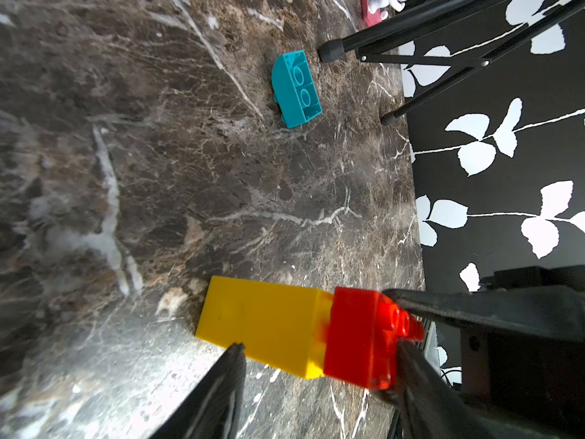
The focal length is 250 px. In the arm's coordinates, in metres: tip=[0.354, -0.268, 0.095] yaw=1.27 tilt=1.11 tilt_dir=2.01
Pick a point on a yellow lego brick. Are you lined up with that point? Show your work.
Yellow lego brick: pixel (274, 317)
Going straight down, the gripper lands at: (316, 352)
Error right in the picture ≈ 0.001 m
Error up in the picture ≈ 0.009 m
Picture right, in the arm's axes = (cos(yaw), sin(yaw)) = (cos(1.27), sin(1.27)) = (0.296, 0.955)
Picture up, in the arm's axes = (-sin(yaw), cos(yaw)) = (-0.955, 0.296)
Move = error right * picture right + error up * picture up = 0.001 * (0.296, 0.955) + 0.009 * (-0.955, 0.296) = (-0.008, 0.004) m
Goal = tip + move = (0.354, -0.268) + (-0.008, 0.004) = (0.346, -0.264) m
Length of the move = sqrt((-0.008)^2 + 0.004^2) = 0.009 m
Lined up (within 0.02 m)? 0.009 < 0.02, so yes
